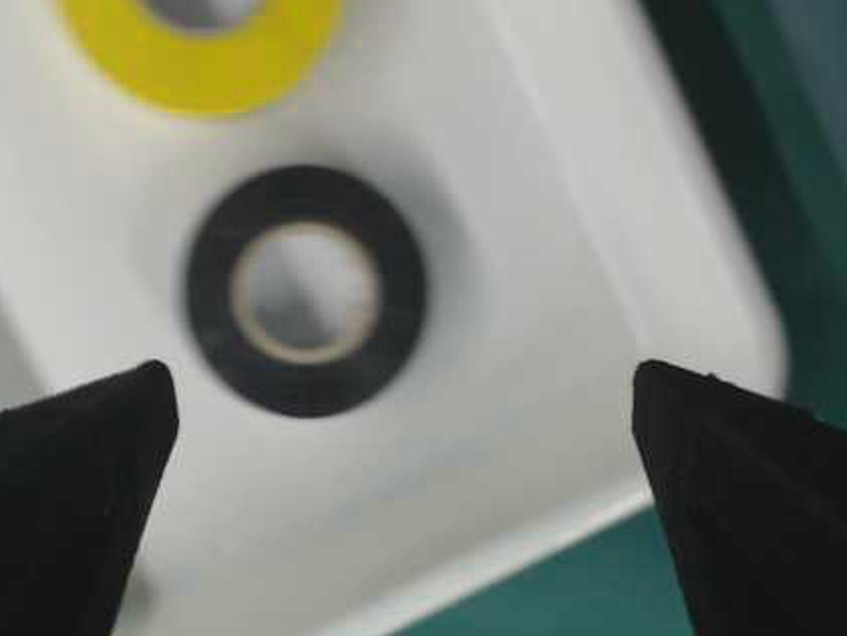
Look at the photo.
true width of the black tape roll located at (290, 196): 6.4 cm.
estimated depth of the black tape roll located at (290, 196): 33.4 cm.
